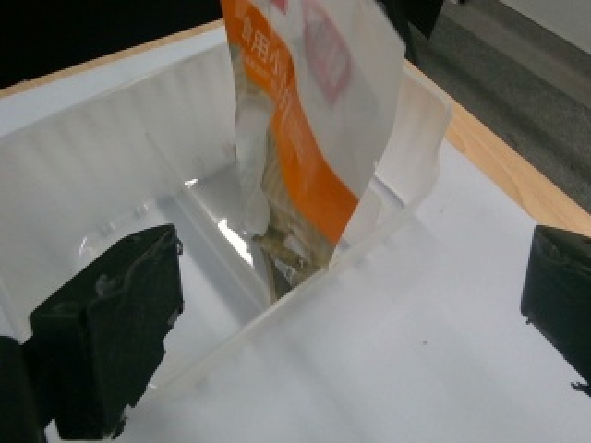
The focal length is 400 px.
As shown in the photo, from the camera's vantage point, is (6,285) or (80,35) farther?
(80,35)

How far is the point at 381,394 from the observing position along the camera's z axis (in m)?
0.227

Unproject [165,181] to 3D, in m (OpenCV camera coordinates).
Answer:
(-0.091, -0.028, 0.288)

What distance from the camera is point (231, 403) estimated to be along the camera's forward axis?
22.5 centimetres

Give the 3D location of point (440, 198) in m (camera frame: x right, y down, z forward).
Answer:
(0.111, -0.018, 0.300)

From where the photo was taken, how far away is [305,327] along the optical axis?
0.812ft

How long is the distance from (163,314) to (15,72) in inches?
51.44

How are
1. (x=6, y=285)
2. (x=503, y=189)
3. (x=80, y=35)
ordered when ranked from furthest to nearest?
(x=80, y=35), (x=503, y=189), (x=6, y=285)

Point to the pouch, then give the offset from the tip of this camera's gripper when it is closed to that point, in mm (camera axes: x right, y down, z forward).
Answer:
(320, 120), offset (-6, -42, 29)

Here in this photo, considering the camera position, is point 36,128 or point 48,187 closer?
point 36,128

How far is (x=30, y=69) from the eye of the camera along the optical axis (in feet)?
3.643

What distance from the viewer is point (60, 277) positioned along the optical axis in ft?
0.777

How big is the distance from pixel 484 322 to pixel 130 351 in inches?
9.29

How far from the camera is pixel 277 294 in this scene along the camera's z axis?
0.239 metres

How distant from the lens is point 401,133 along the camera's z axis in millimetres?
266

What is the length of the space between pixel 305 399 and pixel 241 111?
0.169 m

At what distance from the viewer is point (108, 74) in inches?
14.97

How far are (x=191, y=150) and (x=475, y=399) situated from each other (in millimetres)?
241
